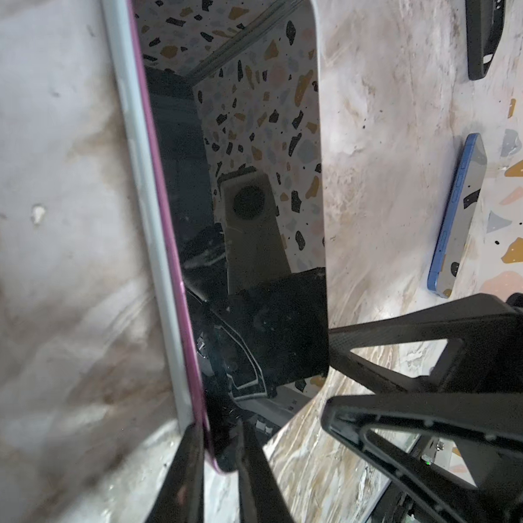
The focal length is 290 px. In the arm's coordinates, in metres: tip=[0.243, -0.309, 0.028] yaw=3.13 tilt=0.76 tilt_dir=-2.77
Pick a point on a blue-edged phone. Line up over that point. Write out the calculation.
Blue-edged phone: pixel (457, 212)
Going straight down, the gripper lands at: (208, 435)
Offset right in the picture ≈ 0.305 m
Offset up in the picture ≈ 0.067 m
Picture right, in the arm's axes = (cos(yaw), sin(yaw)) = (cos(3.13), sin(3.13)) = (-1.000, 0.012)
Picture up, in the arm's axes = (-sin(yaw), cos(yaw)) = (-0.012, -1.000)
Move = offset right * picture right + offset up * picture up = 0.305 * (-1.000, 0.012) + 0.067 * (-0.012, -1.000) = (-0.306, -0.063) m
Target = tip + move = (0.243, -0.309) + (-0.306, -0.063) = (-0.063, -0.372) m
Length of the move = sqrt((-0.306)^2 + (-0.063)^2) = 0.312 m
Lined up to begin with (within 0.02 m)? 0.312 >= 0.02, so no
